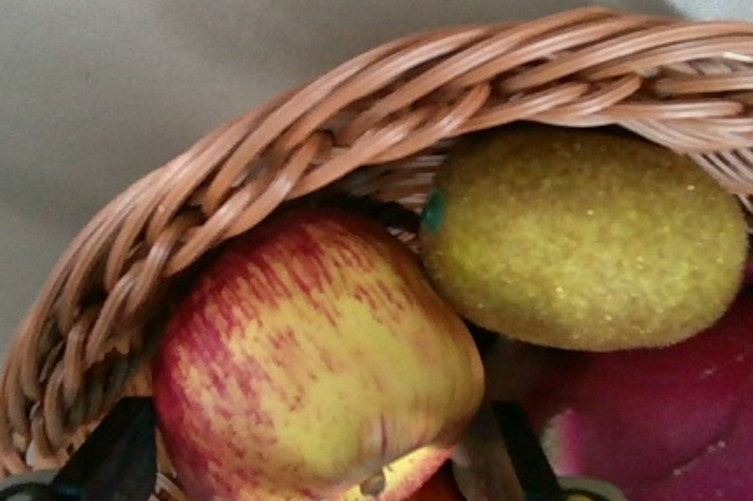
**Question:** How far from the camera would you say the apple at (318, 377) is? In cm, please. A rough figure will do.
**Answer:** 12

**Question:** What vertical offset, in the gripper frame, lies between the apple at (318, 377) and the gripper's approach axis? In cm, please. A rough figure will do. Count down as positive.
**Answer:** -3

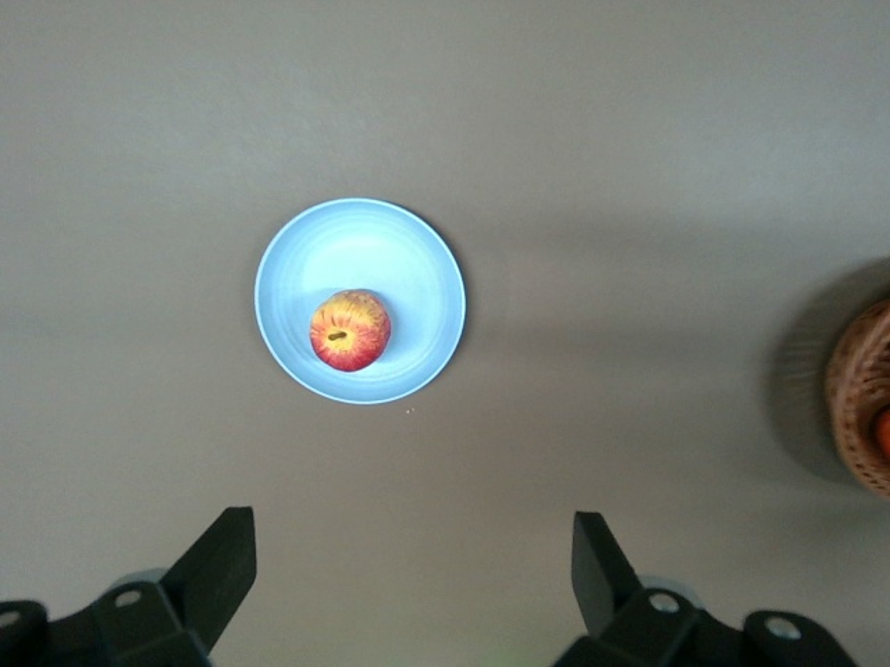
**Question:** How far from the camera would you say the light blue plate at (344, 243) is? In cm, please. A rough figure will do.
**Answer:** 51

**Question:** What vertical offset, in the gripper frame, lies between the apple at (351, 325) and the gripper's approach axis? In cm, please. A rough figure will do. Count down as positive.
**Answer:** -5

